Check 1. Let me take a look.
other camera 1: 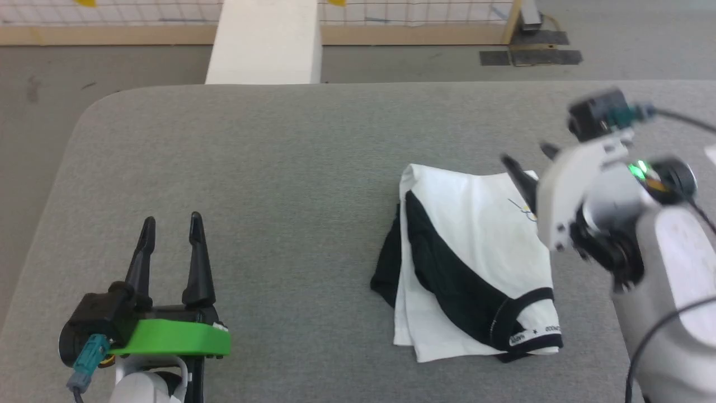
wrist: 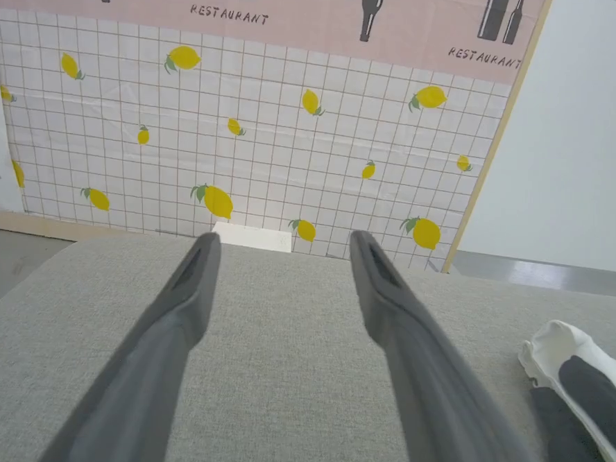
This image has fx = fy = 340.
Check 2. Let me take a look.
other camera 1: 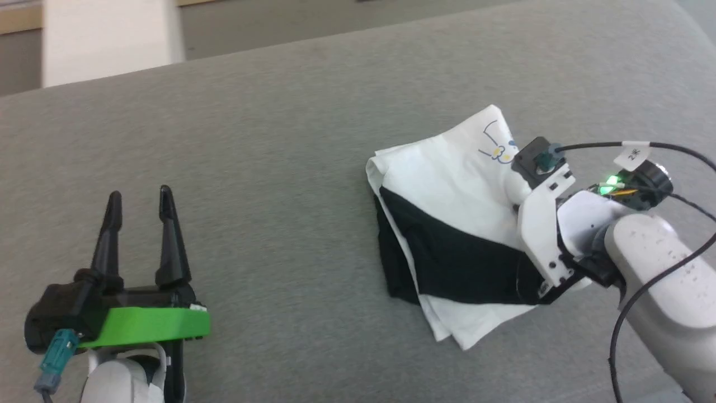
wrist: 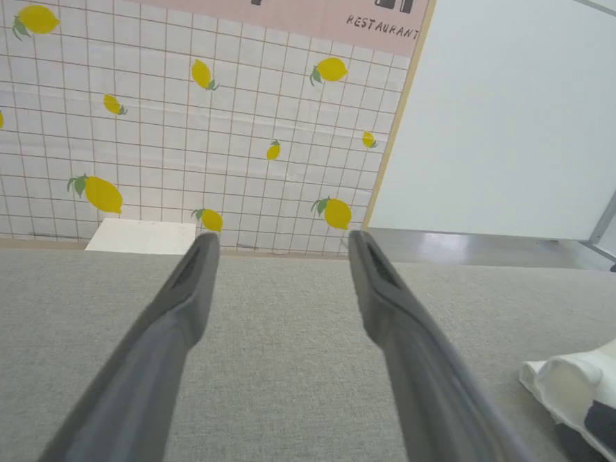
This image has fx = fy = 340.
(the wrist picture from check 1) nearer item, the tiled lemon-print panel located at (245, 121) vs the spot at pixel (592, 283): the tiled lemon-print panel located at (245, 121)
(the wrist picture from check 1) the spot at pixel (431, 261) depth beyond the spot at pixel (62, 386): 80.5 centimeters
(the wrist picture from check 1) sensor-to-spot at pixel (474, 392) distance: 7.9 centimeters
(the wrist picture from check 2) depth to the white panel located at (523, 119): 118.7 centimeters
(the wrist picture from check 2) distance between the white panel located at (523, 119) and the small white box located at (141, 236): 124.3 centimeters
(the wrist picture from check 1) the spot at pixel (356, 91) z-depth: 82.5 centimeters
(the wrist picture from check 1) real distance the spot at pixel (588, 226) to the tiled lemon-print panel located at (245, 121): 121.2 centimeters
